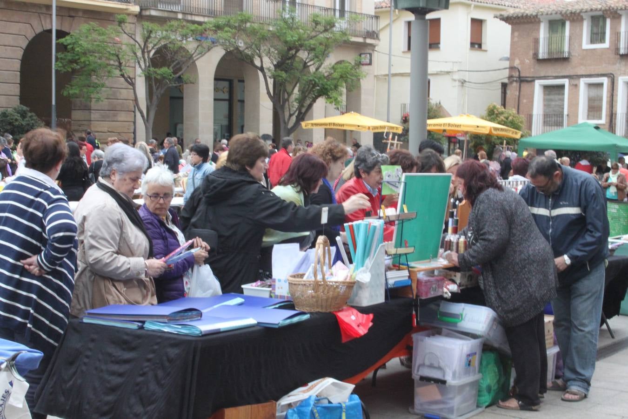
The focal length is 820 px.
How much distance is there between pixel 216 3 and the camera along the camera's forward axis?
105ft

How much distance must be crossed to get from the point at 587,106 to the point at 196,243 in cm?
3789

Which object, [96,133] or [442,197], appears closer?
[442,197]

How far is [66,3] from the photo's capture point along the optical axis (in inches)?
1031

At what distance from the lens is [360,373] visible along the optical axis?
514 centimetres

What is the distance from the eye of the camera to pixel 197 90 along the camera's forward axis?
31.4m

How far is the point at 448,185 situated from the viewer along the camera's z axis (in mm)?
5902

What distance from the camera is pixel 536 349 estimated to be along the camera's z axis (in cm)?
566

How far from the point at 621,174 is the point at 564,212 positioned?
9932mm

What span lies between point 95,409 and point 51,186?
1.19 m

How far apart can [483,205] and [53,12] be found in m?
21.3

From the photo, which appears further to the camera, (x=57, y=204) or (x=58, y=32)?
(x=58, y=32)

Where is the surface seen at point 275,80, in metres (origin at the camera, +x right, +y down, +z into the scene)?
(-1.42, -4.78, 30.50)

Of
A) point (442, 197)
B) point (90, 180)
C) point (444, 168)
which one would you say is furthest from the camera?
point (90, 180)

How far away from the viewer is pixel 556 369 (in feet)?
21.7

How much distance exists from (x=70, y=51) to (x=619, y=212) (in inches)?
760

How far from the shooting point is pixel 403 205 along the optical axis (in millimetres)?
5461

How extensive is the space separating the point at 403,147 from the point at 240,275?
29.7 meters

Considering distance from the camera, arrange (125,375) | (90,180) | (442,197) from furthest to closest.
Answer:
1. (90,180)
2. (442,197)
3. (125,375)

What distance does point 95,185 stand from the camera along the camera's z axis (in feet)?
14.8

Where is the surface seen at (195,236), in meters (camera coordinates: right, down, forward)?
(-0.71, 0.16, 4.90)

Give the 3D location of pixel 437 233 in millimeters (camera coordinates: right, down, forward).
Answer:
(880, 171, 5883)

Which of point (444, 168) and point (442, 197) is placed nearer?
point (442, 197)
